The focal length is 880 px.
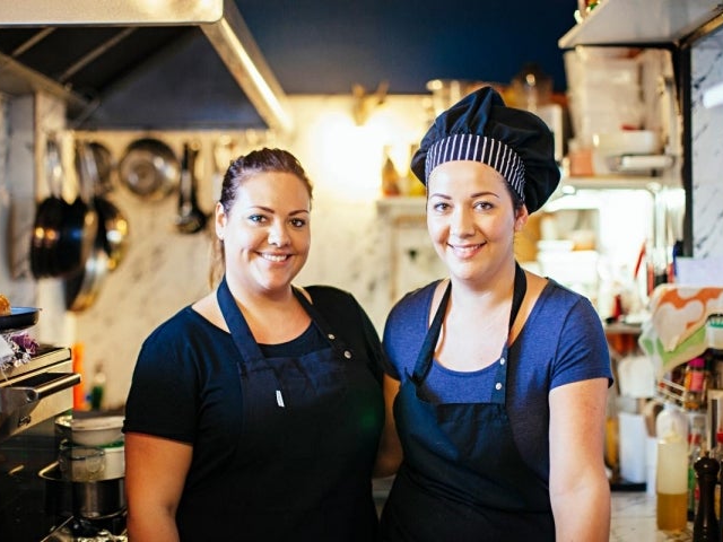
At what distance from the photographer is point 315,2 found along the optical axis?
3.63 meters

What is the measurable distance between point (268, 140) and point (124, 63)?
799 mm

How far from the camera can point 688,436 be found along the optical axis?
2.42 metres

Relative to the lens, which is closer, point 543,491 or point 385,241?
point 543,491

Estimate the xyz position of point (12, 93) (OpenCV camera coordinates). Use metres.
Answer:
(-1.44, -0.73, 3.65)

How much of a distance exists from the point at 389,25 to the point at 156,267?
1.64 m

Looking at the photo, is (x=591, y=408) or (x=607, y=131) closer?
(x=591, y=408)

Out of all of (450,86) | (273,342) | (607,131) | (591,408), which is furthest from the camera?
(450,86)

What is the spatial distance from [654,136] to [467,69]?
143 cm

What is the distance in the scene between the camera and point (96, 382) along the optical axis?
13.9 feet

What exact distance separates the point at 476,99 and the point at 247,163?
0.53 meters

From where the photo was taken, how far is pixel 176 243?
437 cm

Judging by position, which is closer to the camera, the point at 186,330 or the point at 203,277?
the point at 186,330

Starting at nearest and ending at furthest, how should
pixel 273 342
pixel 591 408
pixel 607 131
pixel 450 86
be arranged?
pixel 591 408 < pixel 273 342 < pixel 607 131 < pixel 450 86

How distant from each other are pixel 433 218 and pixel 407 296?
0.30 metres

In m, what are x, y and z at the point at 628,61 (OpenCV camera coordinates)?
(0.95, -0.75, 3.14)

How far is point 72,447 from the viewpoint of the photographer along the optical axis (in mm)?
1988

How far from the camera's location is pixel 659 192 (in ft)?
9.93

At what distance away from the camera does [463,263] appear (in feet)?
5.69

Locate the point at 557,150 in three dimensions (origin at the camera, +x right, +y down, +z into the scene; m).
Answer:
(0.79, -0.48, 3.55)

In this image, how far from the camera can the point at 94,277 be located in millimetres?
4075

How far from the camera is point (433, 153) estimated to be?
1807mm

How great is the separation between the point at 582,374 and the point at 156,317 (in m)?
3.10
